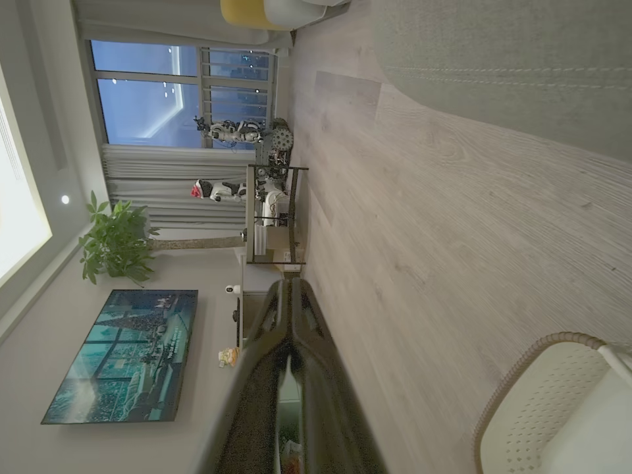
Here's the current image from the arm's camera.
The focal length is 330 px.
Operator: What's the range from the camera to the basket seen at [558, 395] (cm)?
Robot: roughly 43.6 cm
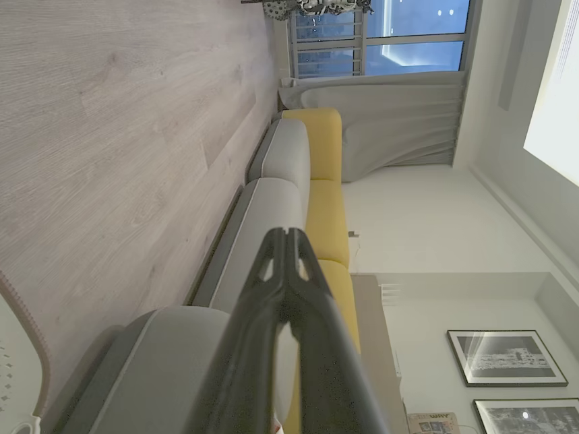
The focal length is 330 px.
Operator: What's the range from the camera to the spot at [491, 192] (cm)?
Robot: roughly 347.0 cm
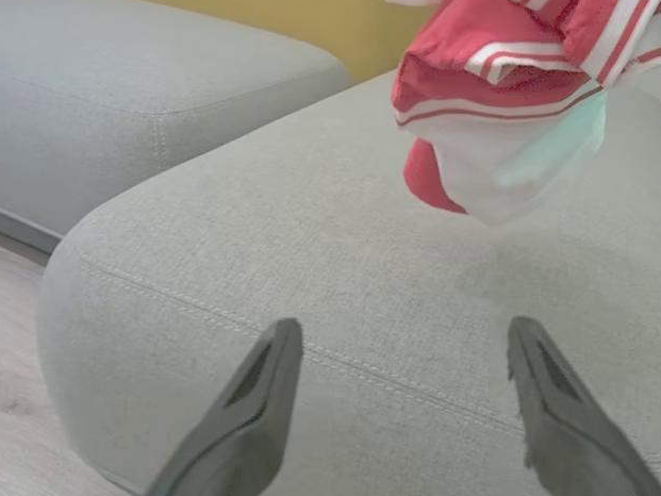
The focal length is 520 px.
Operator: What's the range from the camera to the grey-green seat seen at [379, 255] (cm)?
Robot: roughly 40.3 cm
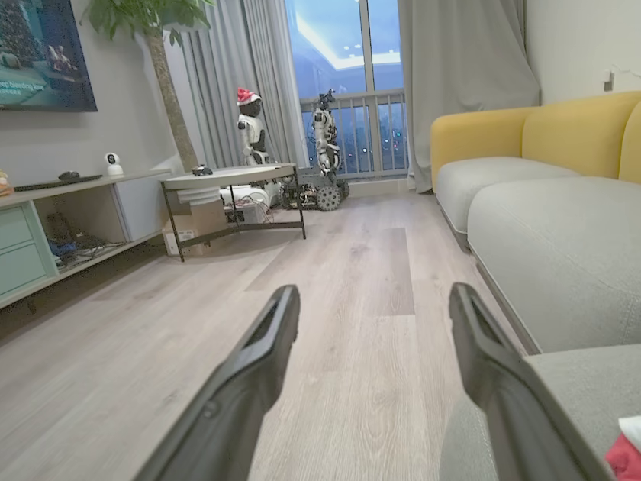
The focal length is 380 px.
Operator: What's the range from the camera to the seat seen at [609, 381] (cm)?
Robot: roughly 32.6 cm
